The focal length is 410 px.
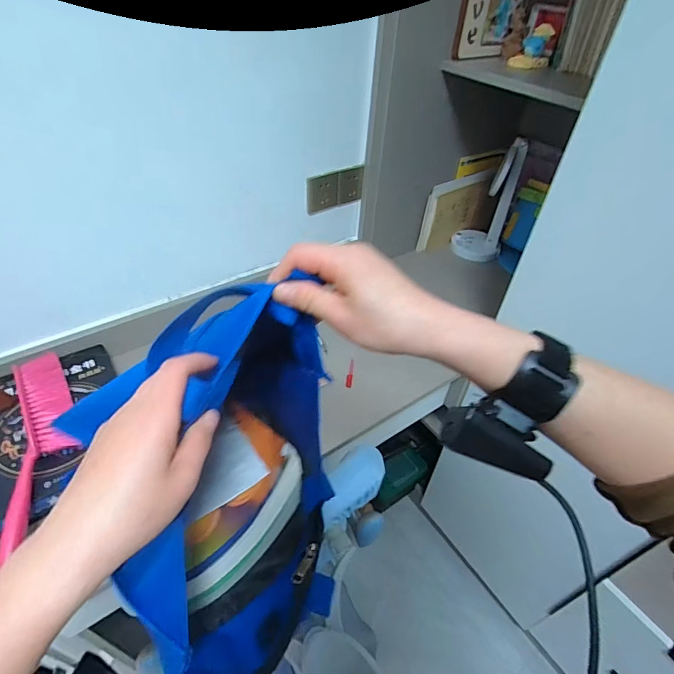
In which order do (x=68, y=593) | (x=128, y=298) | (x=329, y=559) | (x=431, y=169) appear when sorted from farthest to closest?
1. (x=431, y=169)
2. (x=128, y=298)
3. (x=329, y=559)
4. (x=68, y=593)

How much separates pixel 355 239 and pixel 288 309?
876 millimetres

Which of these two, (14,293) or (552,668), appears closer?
(14,293)

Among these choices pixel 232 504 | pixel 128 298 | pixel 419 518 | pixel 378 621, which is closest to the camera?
pixel 232 504

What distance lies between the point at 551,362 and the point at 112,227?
3.169 ft

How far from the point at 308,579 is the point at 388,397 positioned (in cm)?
75.0

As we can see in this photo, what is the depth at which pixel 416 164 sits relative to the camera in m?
1.116

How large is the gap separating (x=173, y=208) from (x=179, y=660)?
938 millimetres

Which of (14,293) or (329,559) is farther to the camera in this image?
(14,293)

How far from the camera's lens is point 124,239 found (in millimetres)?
953

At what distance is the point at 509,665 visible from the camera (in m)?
1.220

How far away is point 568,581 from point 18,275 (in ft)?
4.902

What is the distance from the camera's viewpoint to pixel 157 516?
0.788 feet

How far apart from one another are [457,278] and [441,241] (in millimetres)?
125

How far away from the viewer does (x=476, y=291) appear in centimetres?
128.2

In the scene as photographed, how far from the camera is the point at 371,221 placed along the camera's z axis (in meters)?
1.139

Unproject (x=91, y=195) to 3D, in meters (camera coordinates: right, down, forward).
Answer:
(-0.529, -0.305, 0.892)

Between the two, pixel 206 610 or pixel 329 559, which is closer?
pixel 206 610

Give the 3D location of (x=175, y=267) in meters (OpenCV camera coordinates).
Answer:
(-0.396, -0.170, 1.013)

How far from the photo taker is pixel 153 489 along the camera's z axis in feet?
0.784

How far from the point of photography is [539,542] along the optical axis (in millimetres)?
1142

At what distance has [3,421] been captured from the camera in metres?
0.729

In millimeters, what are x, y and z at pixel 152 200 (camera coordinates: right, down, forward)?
(-433, -321, 972)
